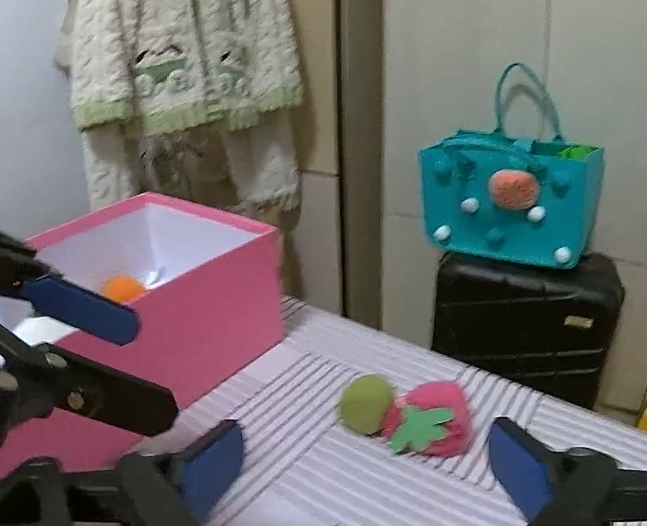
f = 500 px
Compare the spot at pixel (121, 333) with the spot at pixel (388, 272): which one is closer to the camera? the spot at pixel (121, 333)
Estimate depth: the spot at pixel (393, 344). around 454 mm
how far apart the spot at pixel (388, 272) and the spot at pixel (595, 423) around 891 mm
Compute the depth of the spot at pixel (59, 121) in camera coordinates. around 1433 mm
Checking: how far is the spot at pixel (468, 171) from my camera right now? around 843 mm
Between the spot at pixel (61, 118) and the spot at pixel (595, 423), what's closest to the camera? the spot at pixel (595, 423)
